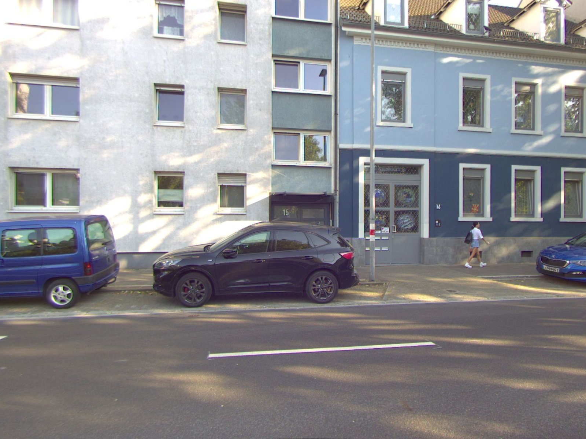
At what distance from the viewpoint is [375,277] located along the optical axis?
396 inches

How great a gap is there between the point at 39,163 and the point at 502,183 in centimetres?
1612

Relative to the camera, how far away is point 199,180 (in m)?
12.1

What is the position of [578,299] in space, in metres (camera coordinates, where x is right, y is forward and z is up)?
(6.31, 7.66, -1.70)

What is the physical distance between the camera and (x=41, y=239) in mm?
8738

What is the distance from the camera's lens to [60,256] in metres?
7.36

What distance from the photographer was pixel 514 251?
13683mm

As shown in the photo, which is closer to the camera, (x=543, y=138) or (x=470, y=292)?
(x=470, y=292)

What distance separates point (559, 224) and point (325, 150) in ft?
33.1

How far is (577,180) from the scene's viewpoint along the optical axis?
1438cm

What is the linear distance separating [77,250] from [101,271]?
2.83ft

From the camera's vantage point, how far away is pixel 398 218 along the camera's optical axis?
43.8 ft

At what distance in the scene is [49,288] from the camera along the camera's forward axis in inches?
292

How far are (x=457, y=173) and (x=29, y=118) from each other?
570 inches

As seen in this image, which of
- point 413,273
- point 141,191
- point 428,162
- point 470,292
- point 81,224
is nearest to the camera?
point 81,224

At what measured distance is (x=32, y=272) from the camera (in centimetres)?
730

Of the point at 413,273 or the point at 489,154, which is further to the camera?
the point at 489,154

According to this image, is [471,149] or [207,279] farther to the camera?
[471,149]

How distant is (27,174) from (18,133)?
1.25m

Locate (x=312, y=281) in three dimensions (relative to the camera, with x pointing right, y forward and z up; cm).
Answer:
(44, 777, -129)

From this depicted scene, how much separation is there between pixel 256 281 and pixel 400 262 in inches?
275

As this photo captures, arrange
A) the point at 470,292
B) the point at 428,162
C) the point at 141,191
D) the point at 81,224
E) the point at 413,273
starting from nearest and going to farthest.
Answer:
the point at 81,224
the point at 470,292
the point at 413,273
the point at 141,191
the point at 428,162

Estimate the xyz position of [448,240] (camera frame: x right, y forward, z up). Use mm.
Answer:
(5871, 13312, -775)
